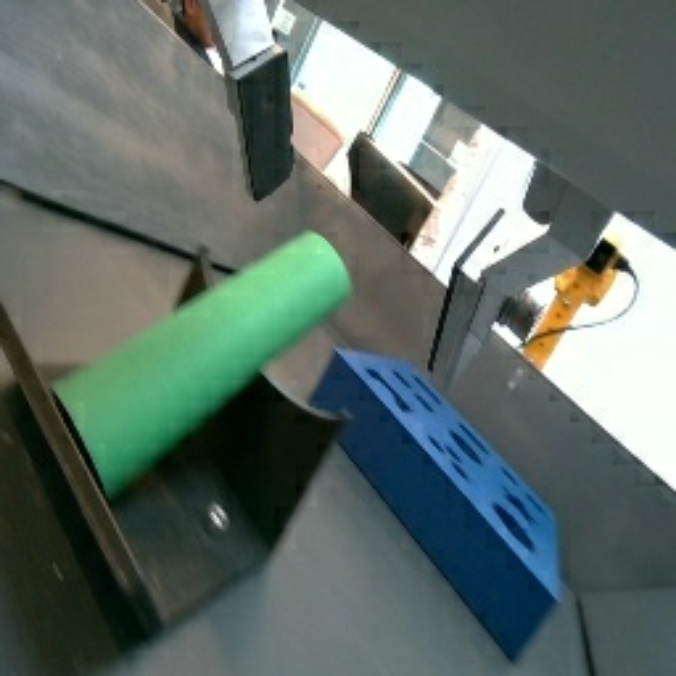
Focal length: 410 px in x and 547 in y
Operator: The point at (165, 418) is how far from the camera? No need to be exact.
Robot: 7 in.
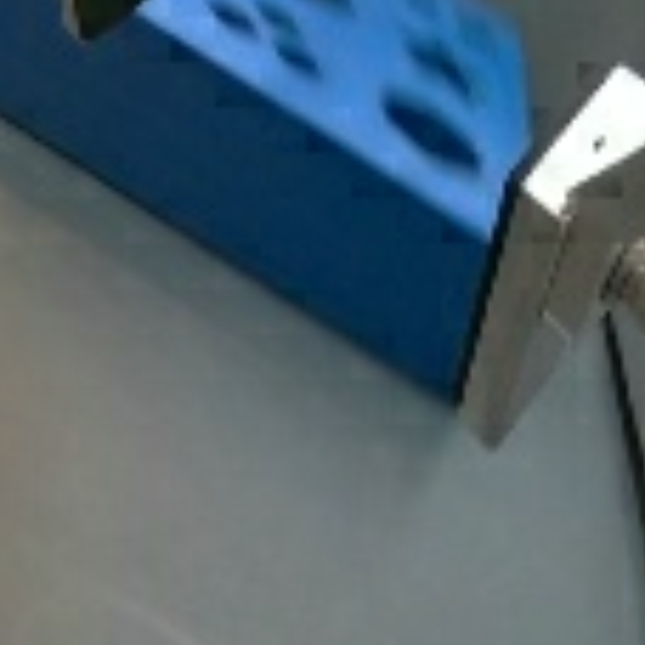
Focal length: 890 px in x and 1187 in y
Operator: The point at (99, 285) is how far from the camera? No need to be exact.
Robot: 11 in.
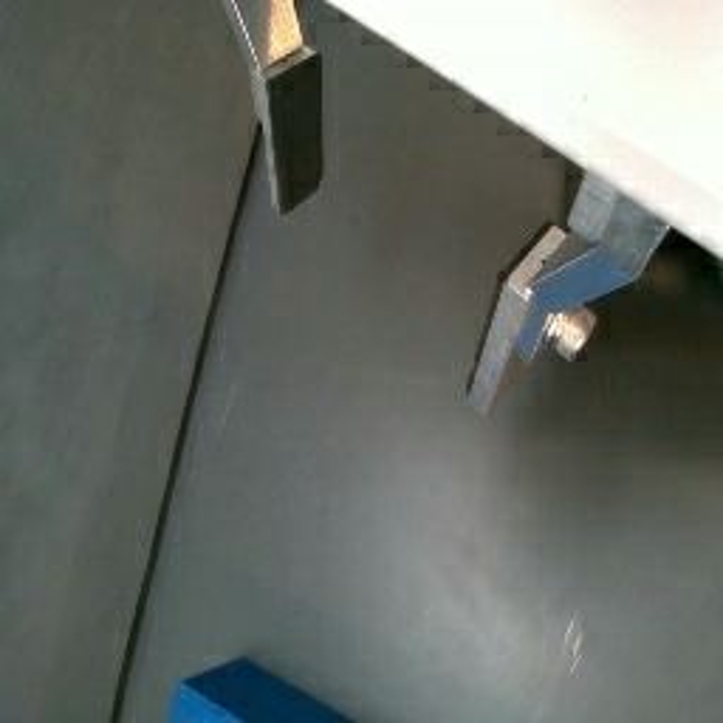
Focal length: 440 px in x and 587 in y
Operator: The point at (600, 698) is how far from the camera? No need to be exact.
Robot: 7 in.
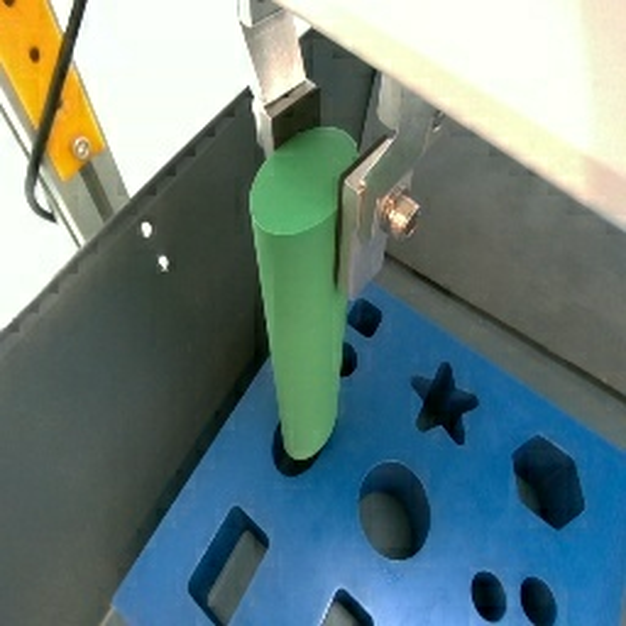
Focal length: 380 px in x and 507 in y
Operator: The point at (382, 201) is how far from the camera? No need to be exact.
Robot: 4 in.
